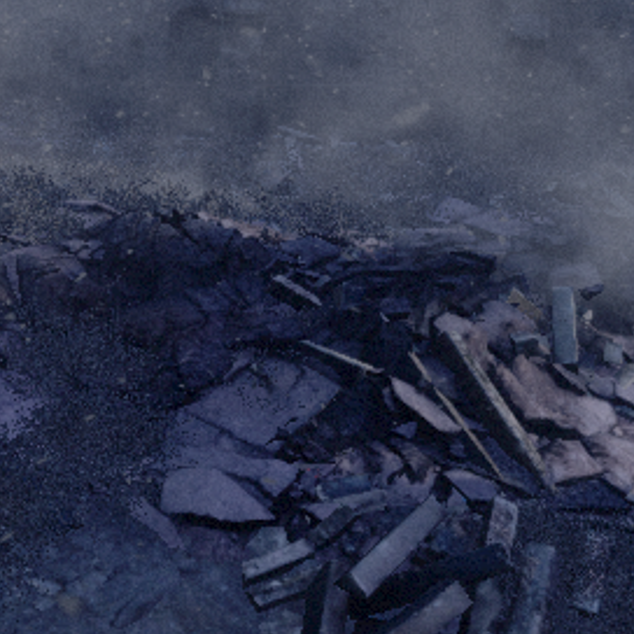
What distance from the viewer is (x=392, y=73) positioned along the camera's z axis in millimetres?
13790

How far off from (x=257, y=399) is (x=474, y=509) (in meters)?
2.02

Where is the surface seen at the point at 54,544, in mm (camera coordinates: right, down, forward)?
(-1867, 1621, 4943)

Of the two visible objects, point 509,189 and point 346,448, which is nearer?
point 346,448

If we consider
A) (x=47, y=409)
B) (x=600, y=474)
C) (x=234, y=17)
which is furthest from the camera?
(x=234, y=17)

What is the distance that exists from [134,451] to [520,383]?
370cm

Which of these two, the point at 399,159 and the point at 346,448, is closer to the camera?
the point at 346,448

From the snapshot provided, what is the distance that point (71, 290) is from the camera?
739 centimetres

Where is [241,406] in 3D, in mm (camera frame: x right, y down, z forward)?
(-675, 804, 6400)

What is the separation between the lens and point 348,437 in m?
6.29

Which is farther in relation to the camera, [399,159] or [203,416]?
[399,159]

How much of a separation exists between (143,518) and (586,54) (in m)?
12.0

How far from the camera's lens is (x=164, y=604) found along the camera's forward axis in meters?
4.66

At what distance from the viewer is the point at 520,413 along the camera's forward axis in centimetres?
687

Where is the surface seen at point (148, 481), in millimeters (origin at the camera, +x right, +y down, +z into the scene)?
(-1320, 1289, 5558)

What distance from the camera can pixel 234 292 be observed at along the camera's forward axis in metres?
7.70

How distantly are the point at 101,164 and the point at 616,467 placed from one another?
7592 mm

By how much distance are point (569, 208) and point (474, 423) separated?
230 inches

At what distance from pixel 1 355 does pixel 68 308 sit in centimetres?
119

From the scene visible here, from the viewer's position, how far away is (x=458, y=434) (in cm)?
648

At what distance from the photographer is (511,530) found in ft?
17.3

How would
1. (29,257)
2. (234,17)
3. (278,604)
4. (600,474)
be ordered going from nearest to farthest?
1. (278,604)
2. (600,474)
3. (29,257)
4. (234,17)

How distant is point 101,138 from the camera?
40.9 feet
